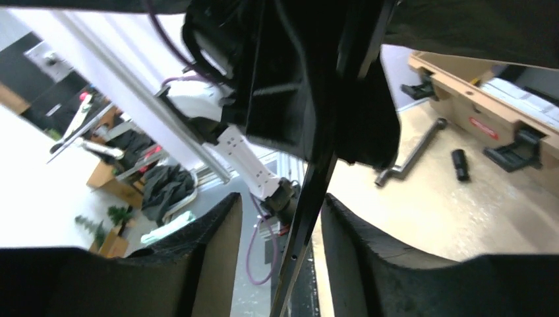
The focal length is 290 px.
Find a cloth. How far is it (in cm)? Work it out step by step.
Location: (169, 186)
Endpoints: (141, 207), (184, 169)
Apparent span = sqrt((184 - 141)**2 + (207 - 169)**2) = 57 px
Actual span ~ 19.5 cm
Depth = focal length * actual span / apparent span = 290 * 19.5 / 57 = 99.2 cm
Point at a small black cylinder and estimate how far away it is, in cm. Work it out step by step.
Location: (459, 156)
Endpoints: (456, 149), (464, 181)
Apparent span = sqrt((464 - 456)**2 + (181 - 149)**2) = 33 px
Actual span ~ 7.4 cm
Depth = focal length * actual span / apparent span = 290 * 7.4 / 33 = 65.0 cm
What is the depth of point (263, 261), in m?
0.721
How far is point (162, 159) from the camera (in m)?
1.559
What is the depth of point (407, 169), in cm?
67.6
